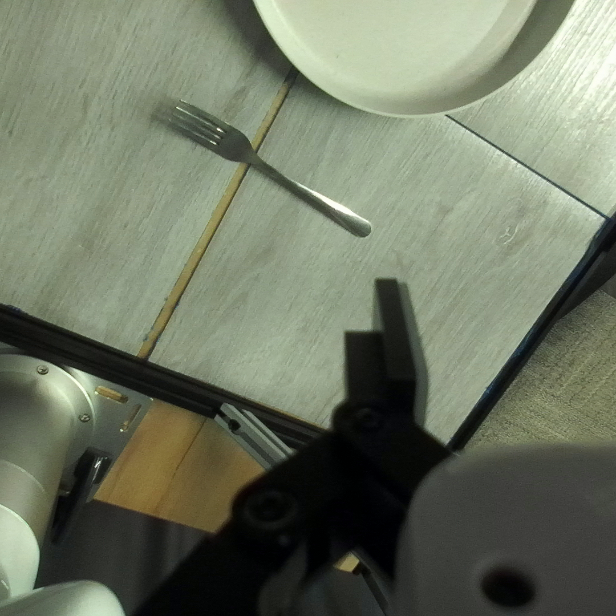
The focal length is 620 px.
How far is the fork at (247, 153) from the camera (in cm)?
48.0
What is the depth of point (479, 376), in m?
0.596
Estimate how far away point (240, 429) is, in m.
0.526
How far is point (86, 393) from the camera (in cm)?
51.2
